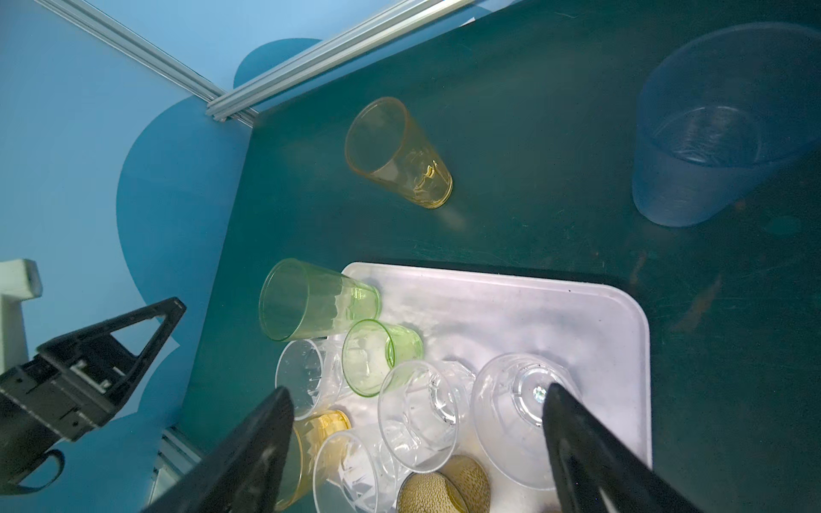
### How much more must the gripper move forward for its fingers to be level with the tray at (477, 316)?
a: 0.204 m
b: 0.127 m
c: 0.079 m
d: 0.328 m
a: 0.204 m

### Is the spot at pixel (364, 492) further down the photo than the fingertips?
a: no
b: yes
b: yes

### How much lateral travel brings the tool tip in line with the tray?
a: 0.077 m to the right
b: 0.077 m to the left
a: 0.077 m to the right

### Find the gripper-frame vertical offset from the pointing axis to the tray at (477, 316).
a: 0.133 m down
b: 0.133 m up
a: 0.133 m down

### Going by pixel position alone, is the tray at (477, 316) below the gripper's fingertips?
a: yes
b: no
b: no

